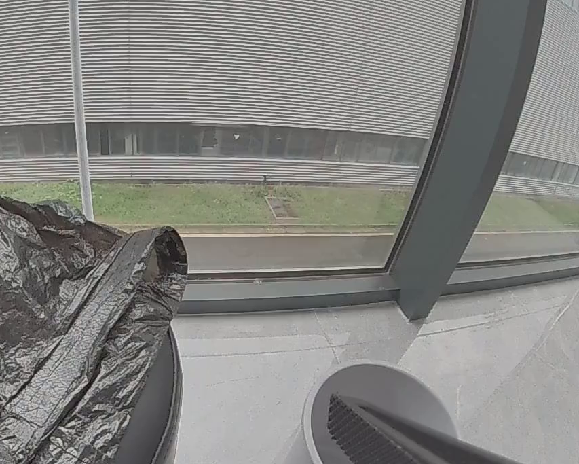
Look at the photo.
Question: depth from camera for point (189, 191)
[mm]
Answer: approximately 744 millimeters

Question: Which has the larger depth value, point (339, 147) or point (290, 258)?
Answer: point (290, 258)

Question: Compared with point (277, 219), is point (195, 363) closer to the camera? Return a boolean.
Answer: true

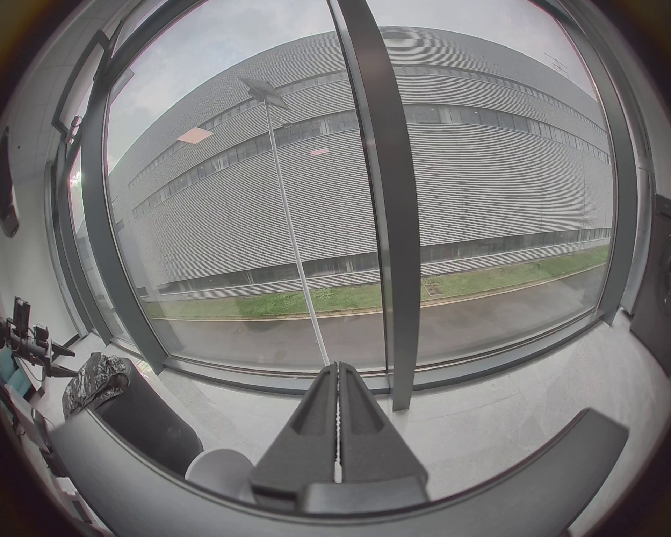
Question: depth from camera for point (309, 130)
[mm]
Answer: approximately 426 millimeters

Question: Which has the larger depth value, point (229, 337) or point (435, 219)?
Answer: point (229, 337)

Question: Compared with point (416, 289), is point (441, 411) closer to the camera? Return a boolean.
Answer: false

